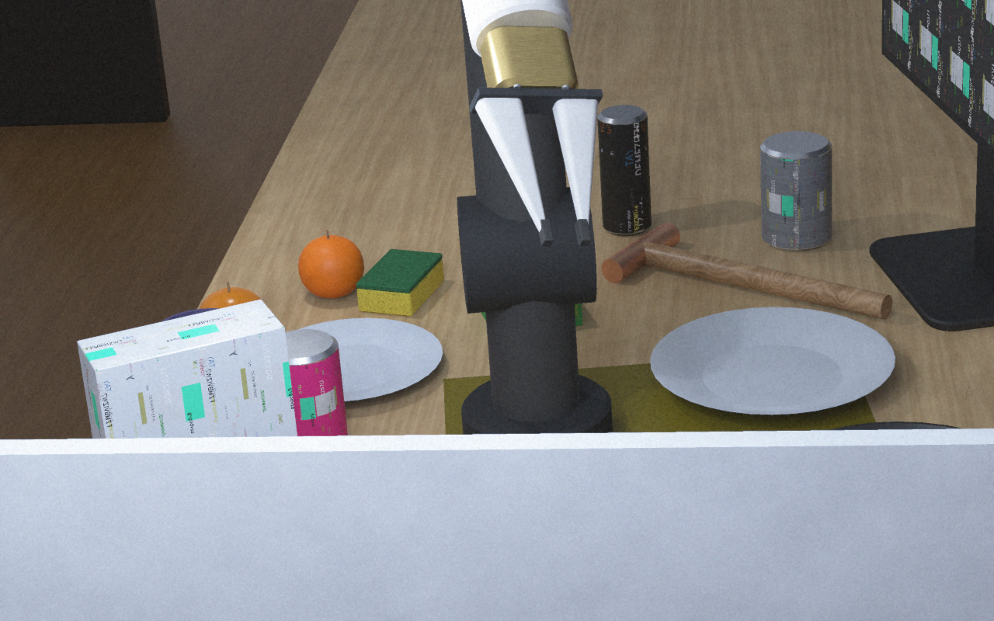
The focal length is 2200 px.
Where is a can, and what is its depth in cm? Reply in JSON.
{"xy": [624, 170], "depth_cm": 233.4}
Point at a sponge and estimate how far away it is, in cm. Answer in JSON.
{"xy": [400, 282], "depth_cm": 221.8}
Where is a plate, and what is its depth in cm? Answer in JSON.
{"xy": [773, 360], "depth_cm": 206.4}
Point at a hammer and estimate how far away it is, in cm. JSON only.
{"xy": [738, 274], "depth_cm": 221.4}
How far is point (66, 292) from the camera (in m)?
4.24
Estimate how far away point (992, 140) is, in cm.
210.7
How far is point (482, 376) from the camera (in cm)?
208.2
